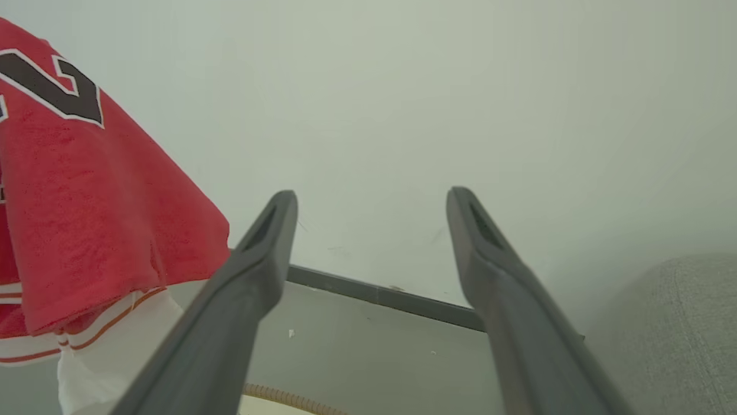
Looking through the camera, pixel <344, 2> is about 43.1 cm away.
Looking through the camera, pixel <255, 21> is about 48.2 cm away.
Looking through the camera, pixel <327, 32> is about 45.8 cm away.
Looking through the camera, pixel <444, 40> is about 41.9 cm away.
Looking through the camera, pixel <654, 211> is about 44.4 cm away.
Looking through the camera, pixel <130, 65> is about 59.9 cm away.
